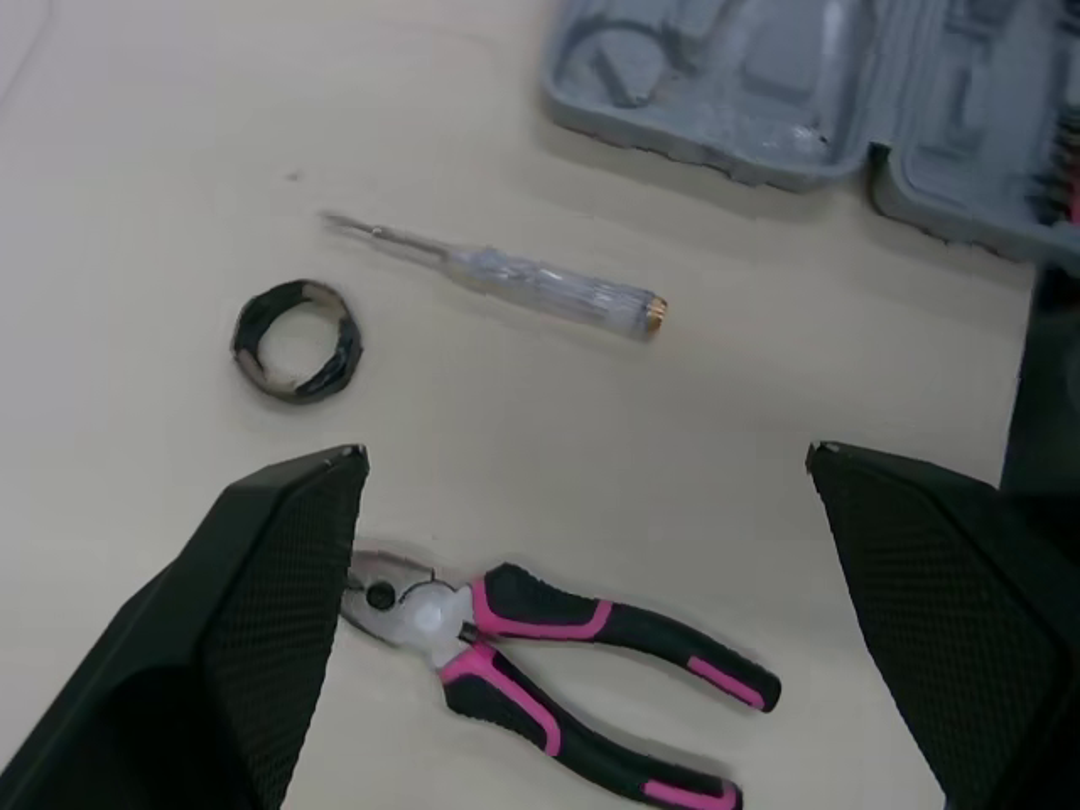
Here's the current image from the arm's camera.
1. In the real world, how wide is the black tape roll?
Approx. 42 mm
2. I'd like the distance from the camera to the black tape roll.
Approx. 242 mm
